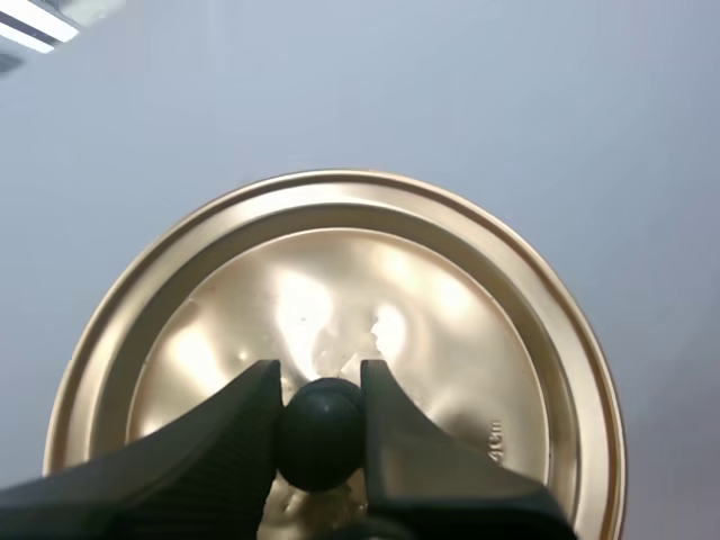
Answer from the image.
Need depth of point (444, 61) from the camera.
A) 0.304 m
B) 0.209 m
B) 0.209 m
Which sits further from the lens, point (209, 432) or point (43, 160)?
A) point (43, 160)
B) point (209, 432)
A) point (43, 160)
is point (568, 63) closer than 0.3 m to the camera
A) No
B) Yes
B) Yes
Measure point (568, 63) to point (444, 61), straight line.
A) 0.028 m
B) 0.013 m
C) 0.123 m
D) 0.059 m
D) 0.059 m
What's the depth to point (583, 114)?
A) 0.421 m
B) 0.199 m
B) 0.199 m
